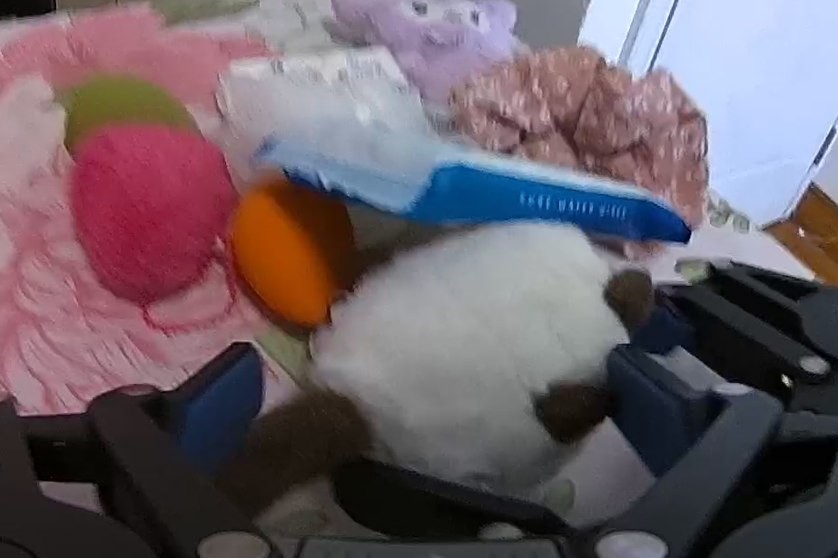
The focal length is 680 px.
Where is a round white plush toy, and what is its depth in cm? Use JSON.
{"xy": [462, 367], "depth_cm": 14.0}
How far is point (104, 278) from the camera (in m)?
0.198
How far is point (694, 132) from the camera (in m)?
0.262
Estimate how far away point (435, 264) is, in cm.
15.7
